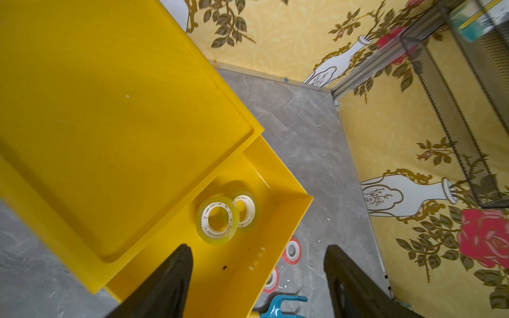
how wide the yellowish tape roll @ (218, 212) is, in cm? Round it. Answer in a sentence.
The yellowish tape roll @ (218, 212) is approximately 5 centimetres in width.
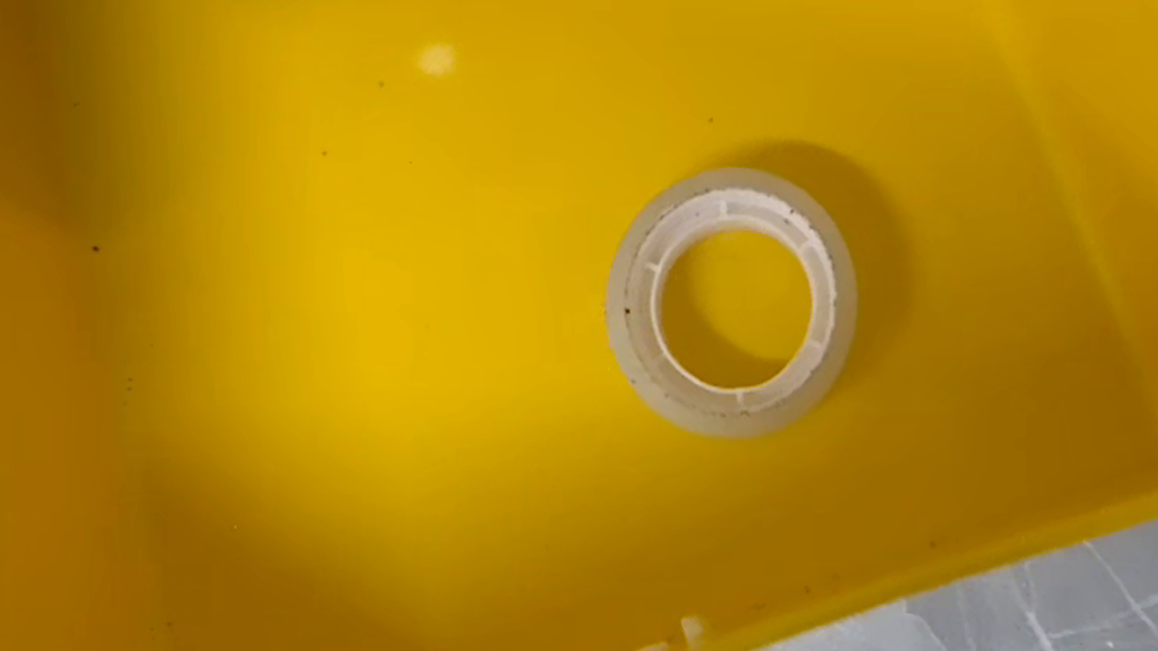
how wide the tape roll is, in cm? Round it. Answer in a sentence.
The tape roll is approximately 4 centimetres in width.
